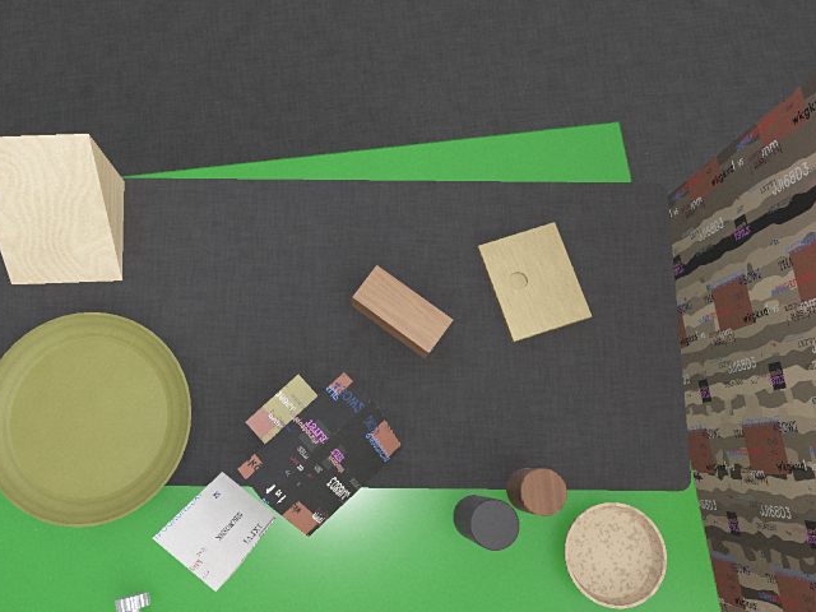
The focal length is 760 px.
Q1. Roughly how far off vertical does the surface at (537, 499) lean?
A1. Approx. 90 deg

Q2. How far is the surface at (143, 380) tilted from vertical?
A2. Approx. 90 deg

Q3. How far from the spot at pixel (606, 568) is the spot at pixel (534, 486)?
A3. Approx. 0.112m

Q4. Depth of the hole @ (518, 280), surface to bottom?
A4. Approx. 0.005m

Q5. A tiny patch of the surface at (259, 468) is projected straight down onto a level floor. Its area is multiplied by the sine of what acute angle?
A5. Approx. 63 deg

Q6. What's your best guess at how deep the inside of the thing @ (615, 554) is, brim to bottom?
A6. Approx. 0.016m

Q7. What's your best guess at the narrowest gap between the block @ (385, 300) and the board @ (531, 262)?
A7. Approx. 0.051m

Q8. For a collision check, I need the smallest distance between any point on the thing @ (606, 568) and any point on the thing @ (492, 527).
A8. Approx. 0.056m

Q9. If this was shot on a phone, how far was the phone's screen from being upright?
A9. Approx. 77 deg

